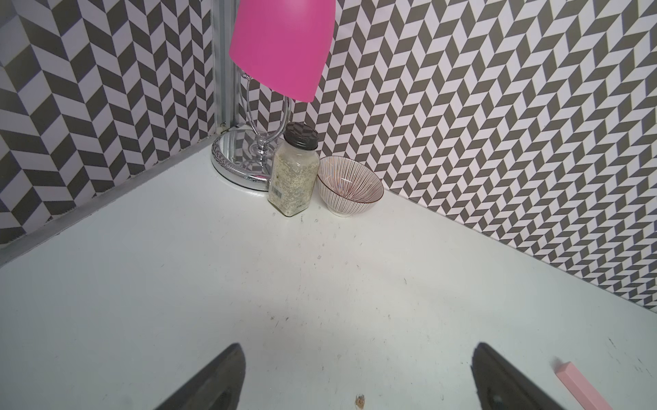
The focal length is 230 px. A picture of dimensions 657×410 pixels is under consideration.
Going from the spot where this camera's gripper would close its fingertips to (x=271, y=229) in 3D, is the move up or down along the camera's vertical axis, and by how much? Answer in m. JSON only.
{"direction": "up", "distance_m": 0.044}

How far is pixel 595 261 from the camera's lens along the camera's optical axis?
573 mm

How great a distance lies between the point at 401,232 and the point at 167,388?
359mm

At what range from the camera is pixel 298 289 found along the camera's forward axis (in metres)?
0.27

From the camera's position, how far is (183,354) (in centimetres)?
19.4

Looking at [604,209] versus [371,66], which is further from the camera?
[604,209]

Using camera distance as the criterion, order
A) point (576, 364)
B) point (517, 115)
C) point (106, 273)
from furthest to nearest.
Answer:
point (517, 115) > point (576, 364) > point (106, 273)

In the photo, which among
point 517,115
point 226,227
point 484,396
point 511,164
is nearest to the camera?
point 484,396

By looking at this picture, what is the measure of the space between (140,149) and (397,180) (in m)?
0.46

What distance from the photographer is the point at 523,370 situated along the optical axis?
313mm

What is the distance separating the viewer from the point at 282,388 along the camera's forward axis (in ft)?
0.66

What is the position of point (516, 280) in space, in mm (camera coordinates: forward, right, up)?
(460, 324, -102)

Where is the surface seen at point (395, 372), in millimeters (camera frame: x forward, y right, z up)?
(248, 45, -150)

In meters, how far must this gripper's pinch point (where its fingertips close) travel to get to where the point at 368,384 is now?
0.17

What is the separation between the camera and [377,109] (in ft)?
1.44

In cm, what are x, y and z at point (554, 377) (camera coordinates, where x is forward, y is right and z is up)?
(32.7, 28.7, -20.3)

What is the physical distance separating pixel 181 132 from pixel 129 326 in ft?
1.13

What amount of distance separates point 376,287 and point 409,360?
0.294 ft

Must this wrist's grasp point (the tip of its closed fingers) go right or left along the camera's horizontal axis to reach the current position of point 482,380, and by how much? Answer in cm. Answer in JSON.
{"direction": "right", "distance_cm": 4.6}

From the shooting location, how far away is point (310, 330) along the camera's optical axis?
246 mm

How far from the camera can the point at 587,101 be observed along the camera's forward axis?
394mm

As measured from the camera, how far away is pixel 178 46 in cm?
34.6

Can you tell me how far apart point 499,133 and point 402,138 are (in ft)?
0.58

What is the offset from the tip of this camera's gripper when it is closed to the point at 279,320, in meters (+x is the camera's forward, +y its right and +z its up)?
(0.146, -0.077, -0.044)

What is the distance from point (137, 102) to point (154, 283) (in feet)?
0.85

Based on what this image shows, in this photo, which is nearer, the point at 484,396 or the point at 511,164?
the point at 484,396

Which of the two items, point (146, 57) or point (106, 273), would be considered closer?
point (106, 273)
